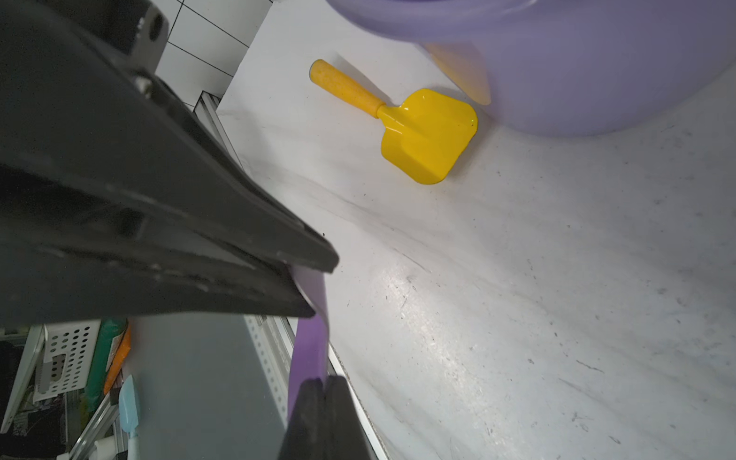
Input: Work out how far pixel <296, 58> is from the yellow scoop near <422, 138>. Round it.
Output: 9 inches
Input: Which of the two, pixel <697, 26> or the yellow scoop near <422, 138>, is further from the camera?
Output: the yellow scoop near <422, 138>
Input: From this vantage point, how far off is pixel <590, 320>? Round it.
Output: 9 inches
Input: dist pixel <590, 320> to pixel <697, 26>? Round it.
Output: 6 inches
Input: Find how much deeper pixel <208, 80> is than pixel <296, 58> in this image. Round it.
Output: 5 inches
